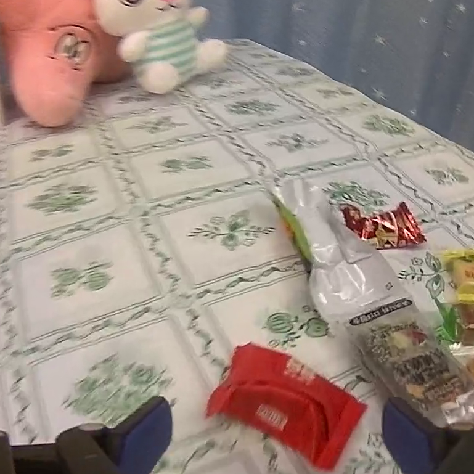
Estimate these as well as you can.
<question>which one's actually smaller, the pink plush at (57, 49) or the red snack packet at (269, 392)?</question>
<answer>The red snack packet.</answer>
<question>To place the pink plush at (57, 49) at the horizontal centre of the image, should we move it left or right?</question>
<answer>Right.</answer>
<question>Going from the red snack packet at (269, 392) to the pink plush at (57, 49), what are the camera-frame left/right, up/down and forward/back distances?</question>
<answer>22.3 cm to the left, 29.0 cm up, 19.8 cm forward.</answer>
